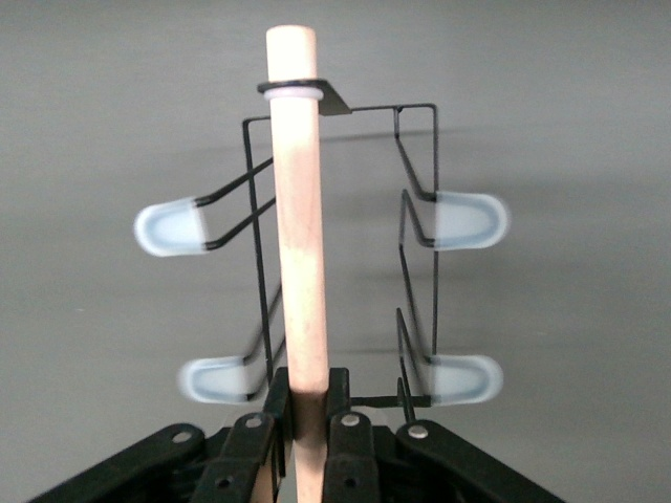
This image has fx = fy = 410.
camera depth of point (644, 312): 17.3 inches.
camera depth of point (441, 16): 14.3 inches.
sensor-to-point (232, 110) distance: 15.9 inches.
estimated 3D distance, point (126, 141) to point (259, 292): 8.3 inches.
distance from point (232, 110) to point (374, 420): 13.7 inches.
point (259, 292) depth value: 17.8 inches.
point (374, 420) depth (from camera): 16.6 inches.
